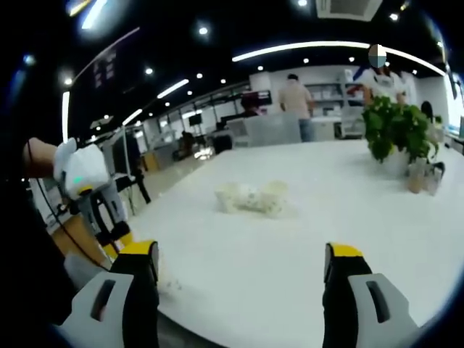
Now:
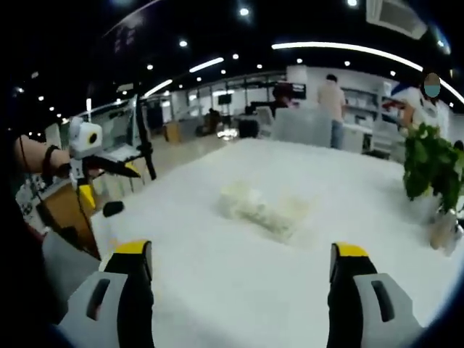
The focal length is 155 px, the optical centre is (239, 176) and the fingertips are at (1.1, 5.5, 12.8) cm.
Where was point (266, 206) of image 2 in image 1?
[256, 194]
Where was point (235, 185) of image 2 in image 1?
[226, 184]
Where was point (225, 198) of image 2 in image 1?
[220, 196]
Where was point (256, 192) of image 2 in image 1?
[245, 185]
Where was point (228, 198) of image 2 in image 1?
[222, 195]
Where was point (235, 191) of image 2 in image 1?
[228, 188]
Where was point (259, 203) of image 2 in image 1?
[250, 192]
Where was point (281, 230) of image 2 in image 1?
[271, 206]
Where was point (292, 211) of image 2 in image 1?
[276, 189]
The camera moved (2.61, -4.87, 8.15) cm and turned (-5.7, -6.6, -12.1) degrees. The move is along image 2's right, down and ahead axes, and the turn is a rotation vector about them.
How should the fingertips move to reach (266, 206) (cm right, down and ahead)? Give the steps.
Same point in image 1: (256, 194)
Lens distortion: too large to triangulate
Depth by eye ≈ 34.3 cm
Right of the camera ≈ 6.2 cm
Down from the camera ≈ 6.9 cm
Offset = (right, down, depth) − fingertips = (6.2, 6.9, 34.3) − (1.1, 5.5, 12.8) = (5.1, 1.4, 21.5) cm
Would closing now pinch that exact spot? no
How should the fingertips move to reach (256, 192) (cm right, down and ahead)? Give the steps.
Same point in image 1: (245, 185)
Lens distortion: small
With the camera's turn undone = (245, 185) rotated by (5.7, 6.6, 12.1) degrees = (262, 173)
Disparity in y = 173 − 192 = -19 px
Pixels from centre = 173 − 176 = -3 px
Depth = (focal length × move down − pixels from centre × move ahead) ÷ disparity = (155 × (-4.87) − (-3) × 8.15) ÷ (-19) = (-754.85 − (-24.45)) ÷ (-19) = -730.4 ÷ (-19) = 38.4 cm
Right of the camera = (x − centre x) × depth ÷ focal length = (256 − 239) × 38.4 ÷ 155 = 4.2 cm
Down from the camera = (y − centre y) × depth ÷ focal length = (192 − 176) × 38.4 ÷ 155 = 4.0 cm
Offset = (right, down, depth) − fingertips = (4.2, 4.0, 38.4) − (1.1, 5.5, 12.8) = (3.1, -1.5, 25.6) cm
Would closing now pinch that exact spot? no
